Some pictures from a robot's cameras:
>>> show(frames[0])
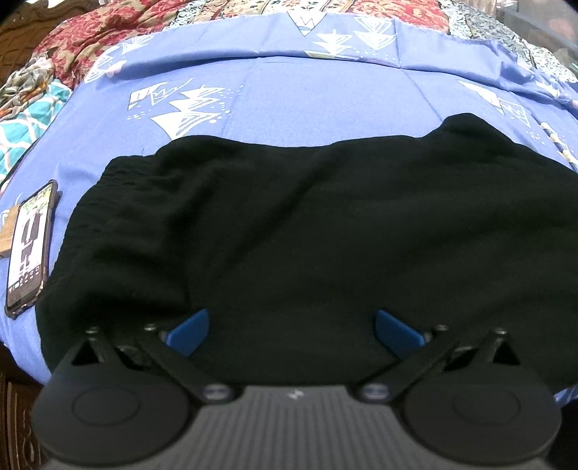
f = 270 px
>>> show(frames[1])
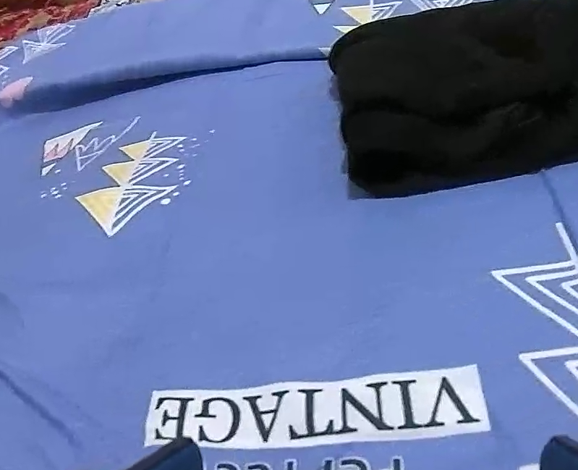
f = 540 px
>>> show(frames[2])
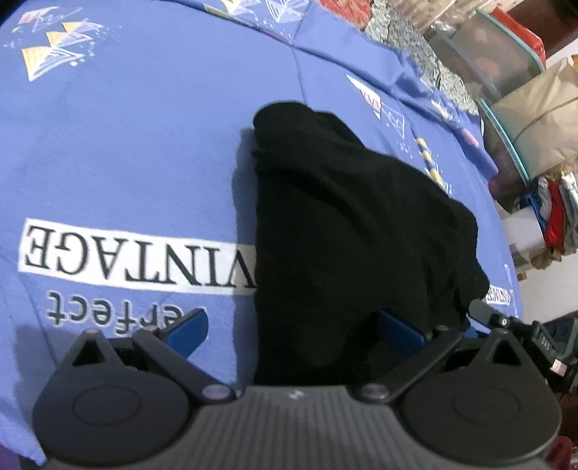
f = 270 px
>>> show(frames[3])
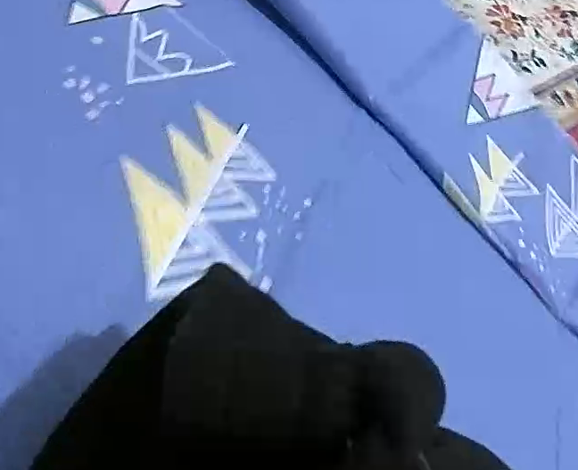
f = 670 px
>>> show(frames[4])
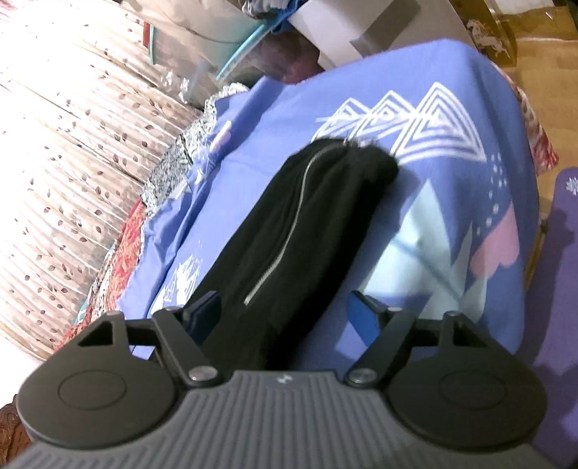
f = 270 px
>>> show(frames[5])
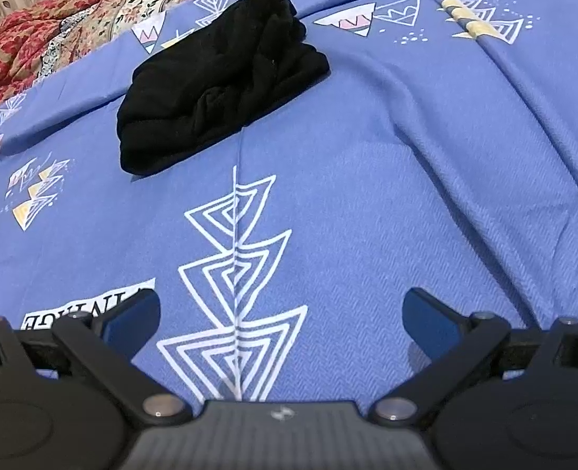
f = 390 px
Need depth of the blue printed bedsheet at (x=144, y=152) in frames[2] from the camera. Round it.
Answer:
Its depth is about 17 cm.
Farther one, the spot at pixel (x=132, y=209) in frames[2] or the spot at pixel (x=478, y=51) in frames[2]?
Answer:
Farther: the spot at pixel (x=478, y=51) in frames[2]
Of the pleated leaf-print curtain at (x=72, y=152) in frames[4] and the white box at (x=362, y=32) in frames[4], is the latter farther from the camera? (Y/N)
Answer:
N
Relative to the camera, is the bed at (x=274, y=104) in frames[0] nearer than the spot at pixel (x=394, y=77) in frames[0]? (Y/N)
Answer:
Y
